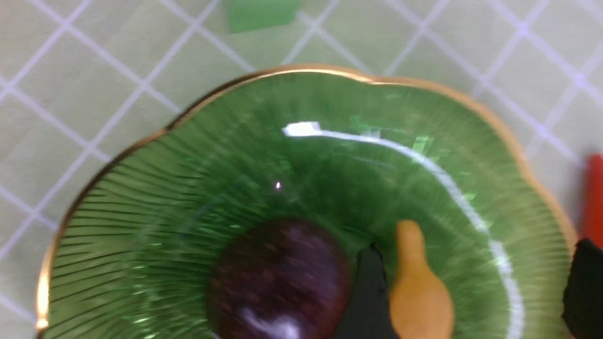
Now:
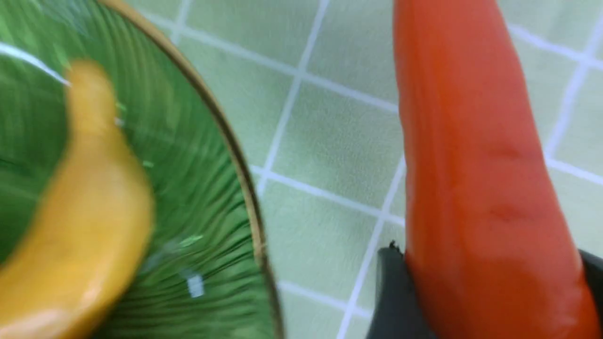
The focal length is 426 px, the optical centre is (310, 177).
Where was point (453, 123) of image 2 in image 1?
out of view
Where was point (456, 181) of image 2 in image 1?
out of view
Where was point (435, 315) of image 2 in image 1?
out of view
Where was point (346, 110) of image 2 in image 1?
hidden
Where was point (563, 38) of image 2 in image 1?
out of view
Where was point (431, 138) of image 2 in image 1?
out of view
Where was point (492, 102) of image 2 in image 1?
out of view
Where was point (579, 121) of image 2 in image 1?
out of view
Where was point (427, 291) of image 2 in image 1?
out of view
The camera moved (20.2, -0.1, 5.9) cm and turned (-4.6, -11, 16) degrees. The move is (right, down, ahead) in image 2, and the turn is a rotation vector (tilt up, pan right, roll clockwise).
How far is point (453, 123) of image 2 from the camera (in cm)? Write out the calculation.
In image 1: out of view, so can't triangulate
Depth by eye ≈ 9.0 cm
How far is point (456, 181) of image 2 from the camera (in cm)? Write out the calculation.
In image 1: out of view, so can't triangulate
Depth by eye ≈ 8.7 cm
